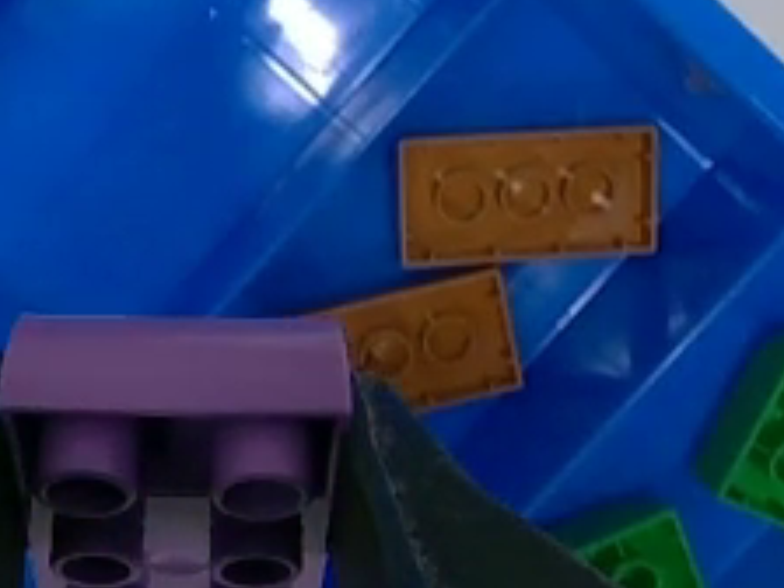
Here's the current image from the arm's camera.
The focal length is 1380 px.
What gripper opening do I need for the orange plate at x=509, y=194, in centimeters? 3.0 cm
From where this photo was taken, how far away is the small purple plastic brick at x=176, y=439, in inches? 5.2 in
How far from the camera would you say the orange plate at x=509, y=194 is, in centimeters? 33.9 cm
